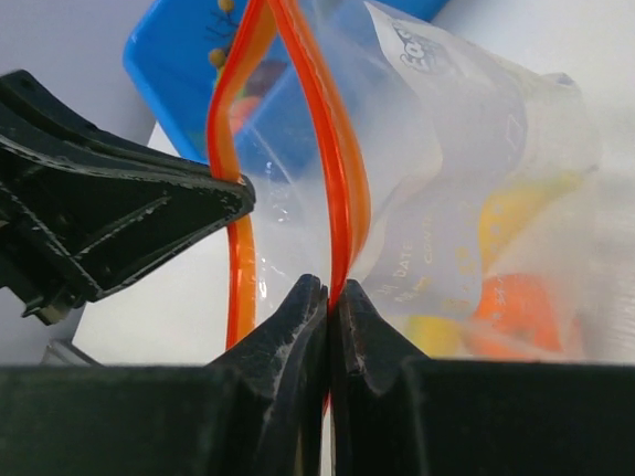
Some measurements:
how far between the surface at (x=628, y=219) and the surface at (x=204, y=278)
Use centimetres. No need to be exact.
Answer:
Roughly 46 cm in a straight line.
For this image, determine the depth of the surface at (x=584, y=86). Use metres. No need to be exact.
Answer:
Looks like 0.40 m.
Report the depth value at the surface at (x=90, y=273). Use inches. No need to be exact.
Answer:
9 in or so.
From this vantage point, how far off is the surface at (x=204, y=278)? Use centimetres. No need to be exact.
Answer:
61 cm from the camera.
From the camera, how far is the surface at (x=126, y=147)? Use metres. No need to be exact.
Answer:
Roughly 0.23 m from the viewpoint.
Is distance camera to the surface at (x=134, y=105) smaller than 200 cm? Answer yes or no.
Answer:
Yes.
